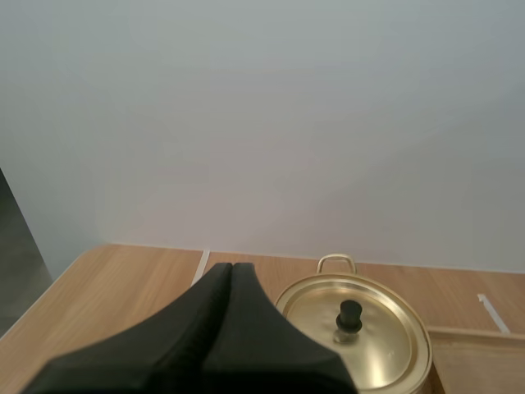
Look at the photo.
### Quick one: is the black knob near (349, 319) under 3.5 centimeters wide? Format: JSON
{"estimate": true}

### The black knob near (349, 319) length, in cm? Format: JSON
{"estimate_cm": 3.3}

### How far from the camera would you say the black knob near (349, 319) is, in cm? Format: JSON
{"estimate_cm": 33.4}

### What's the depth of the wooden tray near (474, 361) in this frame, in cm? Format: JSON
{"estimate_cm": 38.6}

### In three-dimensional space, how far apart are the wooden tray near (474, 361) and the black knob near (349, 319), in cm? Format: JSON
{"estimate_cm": 19.0}

